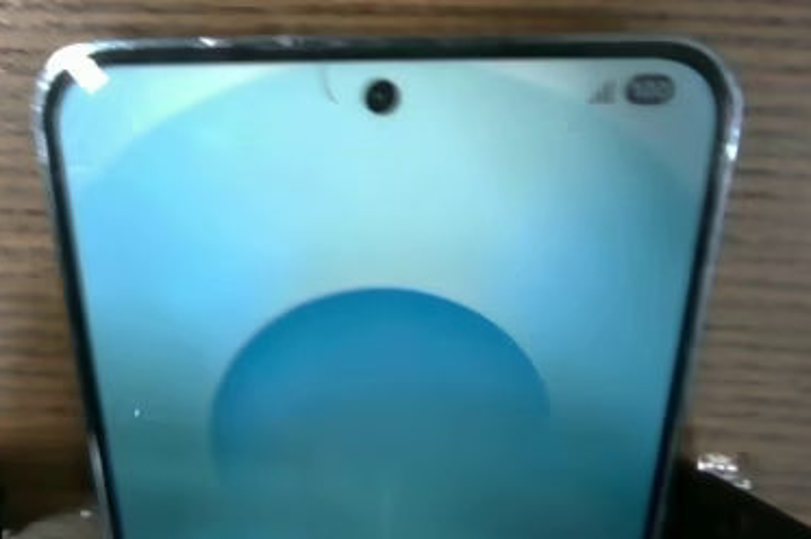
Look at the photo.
Query: how far up or down should you move the gripper, in its own frame, to line up on the phone at <388, 227> (inches)?
Result: up: 1.6 inches
Query: For the phone at <388, 227>, what's the left/right correction for the gripper (inches)?
Result: right: 0.2 inches
